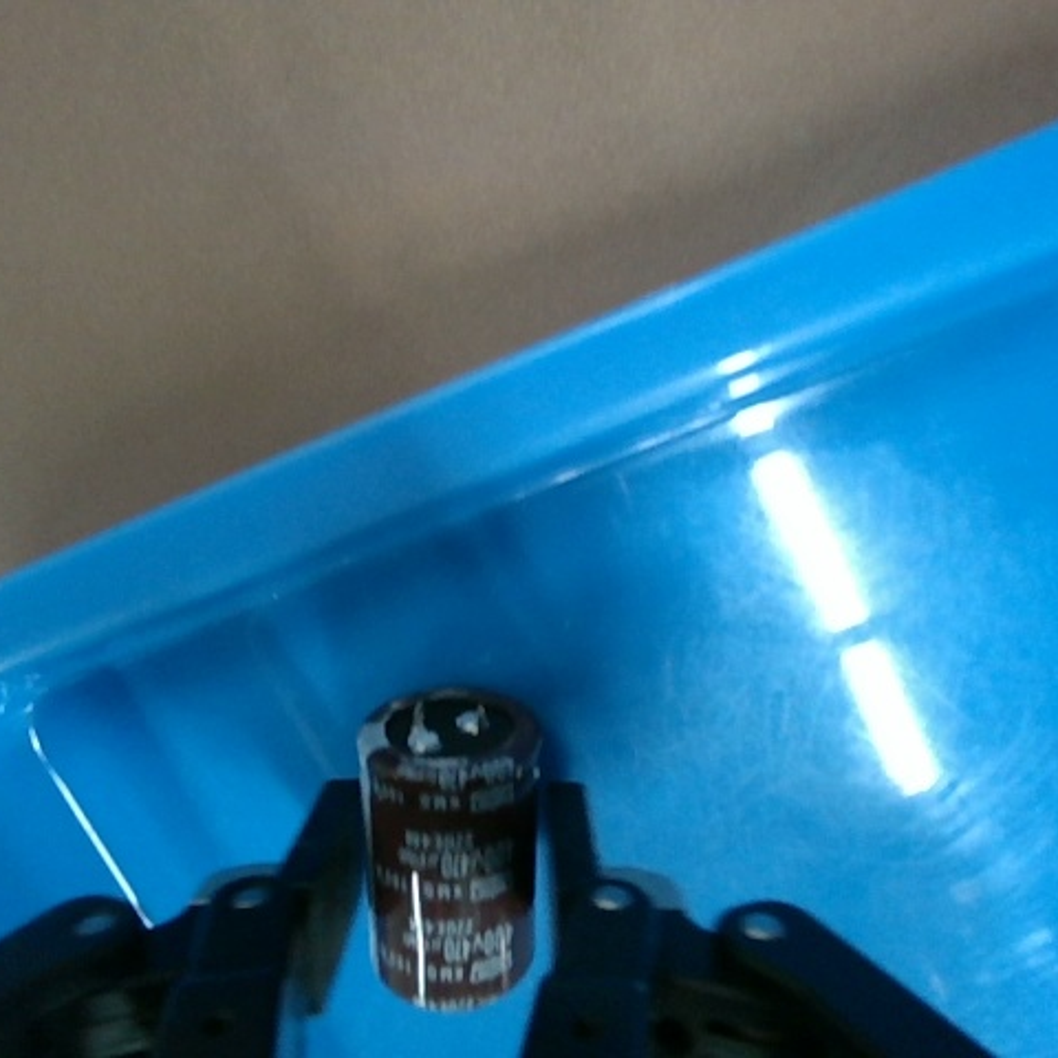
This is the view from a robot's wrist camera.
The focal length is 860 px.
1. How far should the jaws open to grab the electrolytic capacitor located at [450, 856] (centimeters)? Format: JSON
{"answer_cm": 2.7}
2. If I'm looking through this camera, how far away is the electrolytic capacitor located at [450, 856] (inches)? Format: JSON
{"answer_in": 5.2}
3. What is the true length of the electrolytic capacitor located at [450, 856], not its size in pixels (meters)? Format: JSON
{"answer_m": 0.051}
